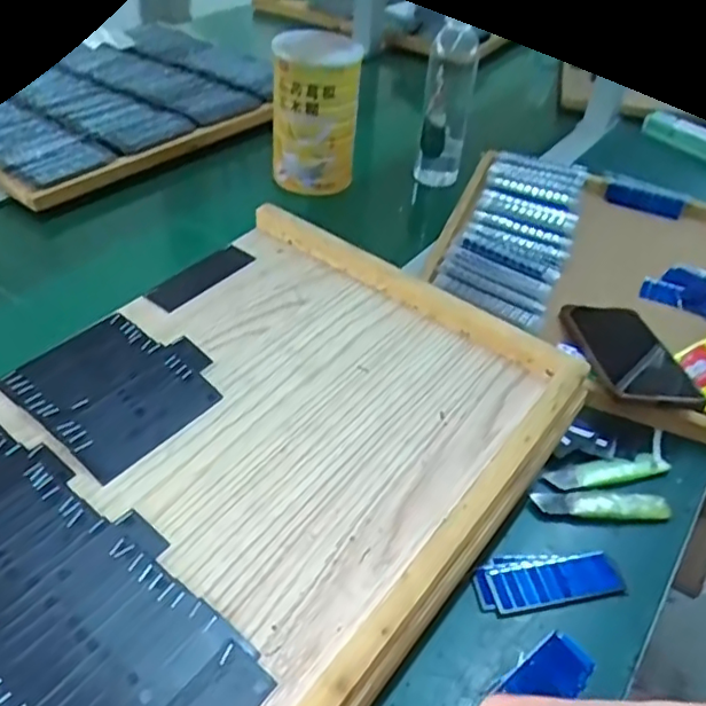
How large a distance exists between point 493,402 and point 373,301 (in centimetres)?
13.0

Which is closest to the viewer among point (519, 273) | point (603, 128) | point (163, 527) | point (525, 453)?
point (163, 527)

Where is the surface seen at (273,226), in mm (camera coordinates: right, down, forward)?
(-68, -108, 575)

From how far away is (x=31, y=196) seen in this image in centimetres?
73.2

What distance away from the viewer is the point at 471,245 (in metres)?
0.710

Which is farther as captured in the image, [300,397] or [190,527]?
[300,397]

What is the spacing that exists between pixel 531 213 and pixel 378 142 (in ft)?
2.060

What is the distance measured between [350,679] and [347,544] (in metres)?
0.081

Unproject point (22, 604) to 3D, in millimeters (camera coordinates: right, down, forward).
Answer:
(-156, 119, 318)

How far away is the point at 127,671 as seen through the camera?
0.987 ft

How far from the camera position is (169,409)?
1.375ft

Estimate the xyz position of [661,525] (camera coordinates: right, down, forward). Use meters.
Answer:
(0.229, 0.128, 0.501)

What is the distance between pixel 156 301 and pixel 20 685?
0.920 ft

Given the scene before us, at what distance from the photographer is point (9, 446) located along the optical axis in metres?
0.390

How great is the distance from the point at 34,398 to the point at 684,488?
18.53 inches

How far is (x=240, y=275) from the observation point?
54.0 centimetres

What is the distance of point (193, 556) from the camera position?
1.162 ft

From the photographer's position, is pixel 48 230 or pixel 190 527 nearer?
pixel 190 527

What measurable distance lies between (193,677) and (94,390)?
0.195m

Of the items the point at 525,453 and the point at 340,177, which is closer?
the point at 525,453

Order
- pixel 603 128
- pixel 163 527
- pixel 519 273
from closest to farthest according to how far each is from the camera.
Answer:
pixel 163 527 < pixel 519 273 < pixel 603 128

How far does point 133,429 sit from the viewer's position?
1.331 feet

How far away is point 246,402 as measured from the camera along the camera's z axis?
1.428ft
